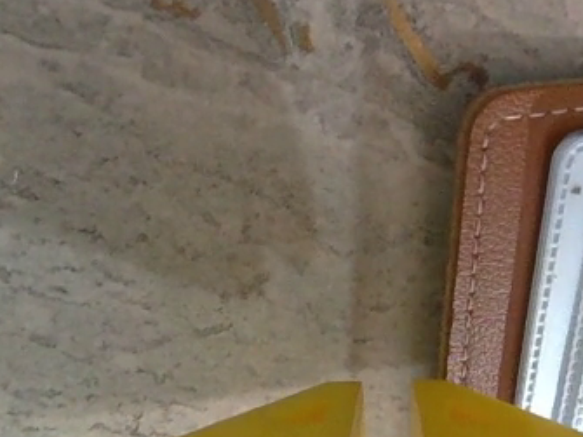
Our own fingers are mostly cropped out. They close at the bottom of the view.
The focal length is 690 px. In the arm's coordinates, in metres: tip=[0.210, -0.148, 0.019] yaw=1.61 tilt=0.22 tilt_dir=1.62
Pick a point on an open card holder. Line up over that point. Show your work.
Open card holder: at (482, 248)
Going straight down, the gripper lands at: (373, 370)
Offset right in the image ≈ 0.013 m
Offset up in the image ≈ 0.024 m
Image right, in the arm's axes = (cos(yaw), sin(yaw)) = (cos(1.61), sin(1.61)) = (-0.039, 0.999)
Image up, in the arm's axes = (-sin(yaw), cos(yaw)) = (-0.999, -0.039)
Move = offset right × image right + offset up × image up = 0.013 × (-0.039, 0.999) + 0.024 × (-0.999, -0.039) = (-0.024, 0.012) m
Goal = tip + move = (0.210, -0.148) + (-0.024, 0.012) = (0.186, -0.136) m
Distance to move = √((-0.024)² + 0.012²) = 0.027 m
Lined up already (within 0.02 m)? 0.027 ≥ 0.02, so no
